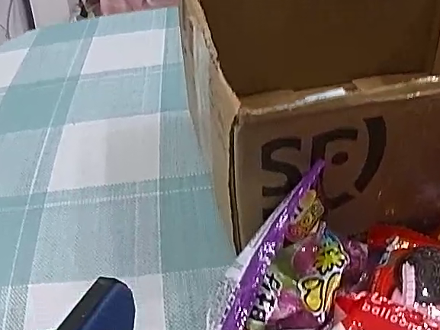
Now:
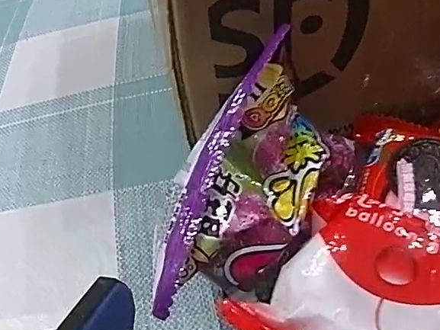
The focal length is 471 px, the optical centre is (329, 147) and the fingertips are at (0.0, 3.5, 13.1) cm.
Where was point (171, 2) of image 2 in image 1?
[233, 140]
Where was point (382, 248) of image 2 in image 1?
out of view
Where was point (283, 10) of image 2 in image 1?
[319, 148]
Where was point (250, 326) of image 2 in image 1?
out of view
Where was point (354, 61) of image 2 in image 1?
[372, 184]
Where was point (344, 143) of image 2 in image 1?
[360, 248]
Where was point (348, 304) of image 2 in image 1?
out of view
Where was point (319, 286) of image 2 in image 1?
out of view
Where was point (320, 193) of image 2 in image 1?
[341, 290]
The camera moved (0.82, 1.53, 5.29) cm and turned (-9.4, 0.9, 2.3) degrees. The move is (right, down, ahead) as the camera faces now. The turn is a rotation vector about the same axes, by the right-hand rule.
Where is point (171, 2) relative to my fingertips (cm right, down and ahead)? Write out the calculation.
In image 1: (233, 140)
Lens distortion: too large to triangulate
Estimated depth ≈ 15.6 cm
Right of the camera ≈ -5.6 cm
Down from the camera ≈ -5.2 cm
From the fingertips = (right, down, depth) - fingertips = (-5.6, -5.2, 15.6) - (0.0, 3.5, 13.1) = (-5.6, -8.7, 2.5) cm
Would closing now pinch that exact spot? no
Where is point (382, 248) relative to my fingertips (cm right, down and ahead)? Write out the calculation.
In image 1: out of view, so can't triangulate
Estimated depth ≈ 15.7 cm
Right of the camera = (x - centre x) × depth / focal length = (382 - 329) × 15.7 / 471 = 1.8 cm
Down from the camera = (y - centre y) × depth / focal length = (248 - 147) × 15.7 / 471 = 3.4 cm
From the fingertips = (right, down, depth) - fingertips = (1.8, 3.4, 15.7) - (0.0, 3.5, 13.1) = (1.8, -0.1, 2.6) cm
Would closing now pinch that exact spot? no
